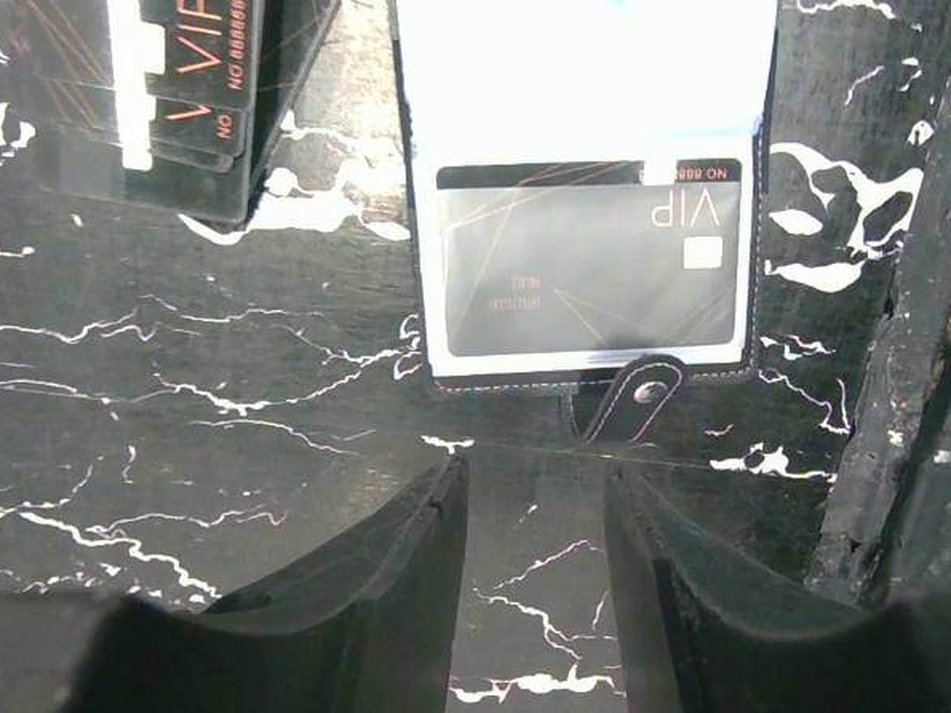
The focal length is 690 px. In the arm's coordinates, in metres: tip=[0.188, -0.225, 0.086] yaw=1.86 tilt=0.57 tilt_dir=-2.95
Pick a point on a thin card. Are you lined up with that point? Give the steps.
Thin card: pixel (171, 48)
Where the gripper would land: (520, 385)
Error right in the picture ≈ -0.086 m
Error up in the picture ≈ 0.090 m
Picture right, in the arm's axes = (cos(yaw), sin(yaw)) = (cos(1.86), sin(1.86)) = (-0.285, 0.958)
Picture up, in the arm's axes = (-sin(yaw), cos(yaw)) = (-0.958, -0.285)
Move = error right × picture right + error up × picture up = -0.086 × (-0.285, 0.958) + 0.090 × (-0.958, -0.285) = (-0.062, -0.108) m
Target = tip + move = (0.188, -0.225) + (-0.062, -0.108) = (0.126, -0.333) m
Length of the move = √((-0.062)² + (-0.108)²) = 0.125 m
Lined up (within 0.02 m)? 0.125 ≥ 0.02, so no
